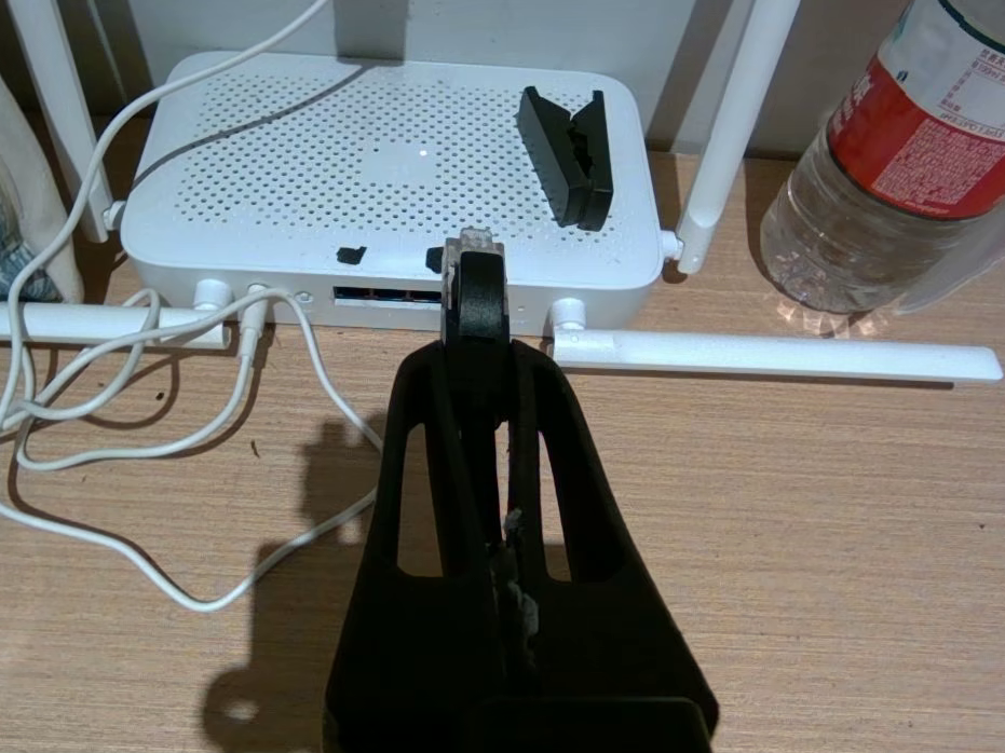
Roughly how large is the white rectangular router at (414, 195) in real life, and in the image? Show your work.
True size ≈ 19.7 cm
Edges: (135, 179), (656, 210)
Size in the image = √((656 − 135)² + (210 − 179)²) = 522 px
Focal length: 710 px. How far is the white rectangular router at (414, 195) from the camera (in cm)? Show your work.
Distance from the camera = focal length × true size / size in the image = 710 × 19.7 / 522 = 26.8 cm
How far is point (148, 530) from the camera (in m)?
0.234
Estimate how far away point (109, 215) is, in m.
0.269
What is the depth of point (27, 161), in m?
0.232
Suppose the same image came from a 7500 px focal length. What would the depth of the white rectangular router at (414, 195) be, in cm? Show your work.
Distance from the camera = focal length × true size / size in the image = 7500 × 19.7 / 522 = 283.0 cm
